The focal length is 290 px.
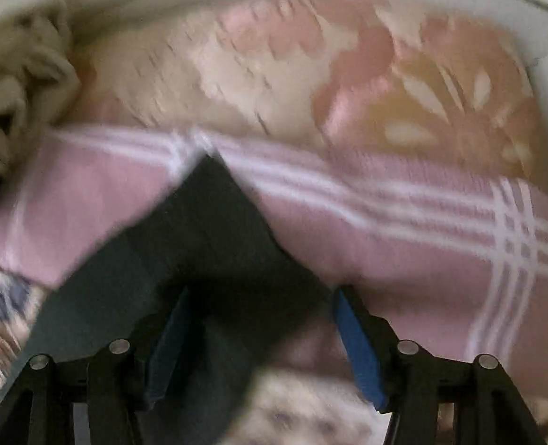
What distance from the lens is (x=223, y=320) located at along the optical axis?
0.106 metres

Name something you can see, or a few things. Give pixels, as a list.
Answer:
- floral pillow (358, 73)

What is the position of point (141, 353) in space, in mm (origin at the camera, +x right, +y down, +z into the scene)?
(-35, 35, 66)

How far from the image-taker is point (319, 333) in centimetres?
10.0

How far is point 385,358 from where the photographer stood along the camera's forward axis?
0.211 feet

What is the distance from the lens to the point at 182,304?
101 mm

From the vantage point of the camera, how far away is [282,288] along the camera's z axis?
0.106 m

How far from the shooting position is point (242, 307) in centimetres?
10.6

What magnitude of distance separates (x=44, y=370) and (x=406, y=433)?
0.281ft

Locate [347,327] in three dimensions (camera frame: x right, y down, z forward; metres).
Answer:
(0.024, 0.034, 0.087)

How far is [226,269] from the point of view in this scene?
0.357 ft

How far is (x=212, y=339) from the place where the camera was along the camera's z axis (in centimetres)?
10.5

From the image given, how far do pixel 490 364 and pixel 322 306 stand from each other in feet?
0.207

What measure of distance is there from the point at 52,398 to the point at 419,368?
0.090 m

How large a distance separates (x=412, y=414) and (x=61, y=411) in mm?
82
